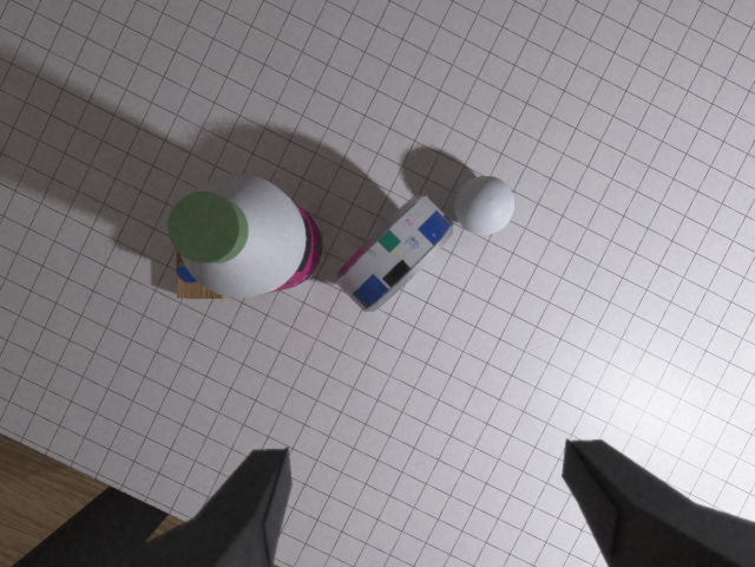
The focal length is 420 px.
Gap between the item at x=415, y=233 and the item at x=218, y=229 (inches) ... 0.7 inches
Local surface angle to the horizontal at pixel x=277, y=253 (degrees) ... 57°
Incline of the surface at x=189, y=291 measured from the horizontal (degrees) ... 0°
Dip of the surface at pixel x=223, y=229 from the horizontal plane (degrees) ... 0°
